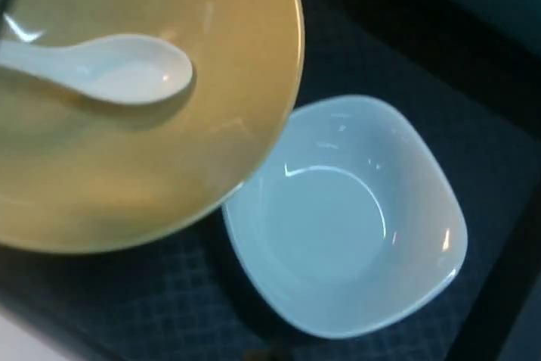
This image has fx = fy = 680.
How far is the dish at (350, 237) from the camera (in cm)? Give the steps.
Actual size ≈ 12.9 cm
Edge pixels: (248, 275), (435, 162)
Apparent size = √((435 - 248)² + (275 - 162)²) = 218 px
Depth = focal length × actual size / apparent size = 680 × 12.9 / 218 = 40.2 cm
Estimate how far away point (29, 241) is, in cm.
29.8
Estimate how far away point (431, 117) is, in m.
0.432
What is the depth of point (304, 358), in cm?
38.6
